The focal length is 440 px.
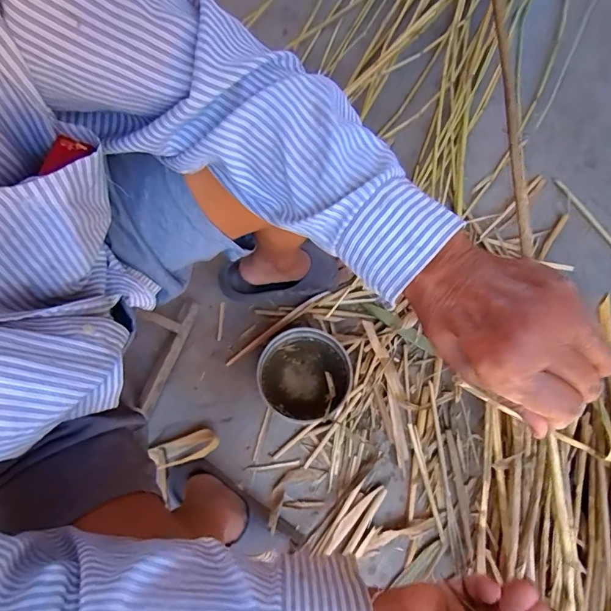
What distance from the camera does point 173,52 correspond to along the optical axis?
29.0 cm

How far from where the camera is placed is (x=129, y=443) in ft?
1.563

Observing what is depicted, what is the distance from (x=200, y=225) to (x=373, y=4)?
0.970m

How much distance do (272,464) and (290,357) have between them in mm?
191

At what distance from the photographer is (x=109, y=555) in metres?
0.297

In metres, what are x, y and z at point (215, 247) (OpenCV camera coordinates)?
(-0.102, -0.066, 0.500)

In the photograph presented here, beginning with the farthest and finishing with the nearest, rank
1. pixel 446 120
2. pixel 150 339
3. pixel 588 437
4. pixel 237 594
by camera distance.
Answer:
pixel 446 120 > pixel 150 339 > pixel 588 437 > pixel 237 594

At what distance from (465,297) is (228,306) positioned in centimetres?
63.5

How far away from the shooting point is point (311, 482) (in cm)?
77.7

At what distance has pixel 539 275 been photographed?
26.3 cm

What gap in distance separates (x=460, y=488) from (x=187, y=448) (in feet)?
1.574

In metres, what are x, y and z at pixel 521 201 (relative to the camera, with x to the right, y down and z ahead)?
(0.140, -0.067, 0.286)

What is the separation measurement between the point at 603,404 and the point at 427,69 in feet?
2.731

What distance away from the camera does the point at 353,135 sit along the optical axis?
0.310 m

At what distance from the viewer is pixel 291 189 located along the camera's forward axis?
320 millimetres

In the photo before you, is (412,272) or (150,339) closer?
(412,272)

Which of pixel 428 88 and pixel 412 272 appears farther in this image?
pixel 428 88

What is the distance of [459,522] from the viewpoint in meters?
0.747

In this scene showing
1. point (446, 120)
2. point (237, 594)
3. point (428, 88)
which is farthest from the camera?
point (428, 88)

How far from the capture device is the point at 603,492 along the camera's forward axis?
27.41 inches

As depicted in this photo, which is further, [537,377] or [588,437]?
[588,437]

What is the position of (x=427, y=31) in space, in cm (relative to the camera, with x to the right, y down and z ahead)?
(29.2, -65.7, 106.0)

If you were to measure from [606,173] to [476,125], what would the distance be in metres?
0.300
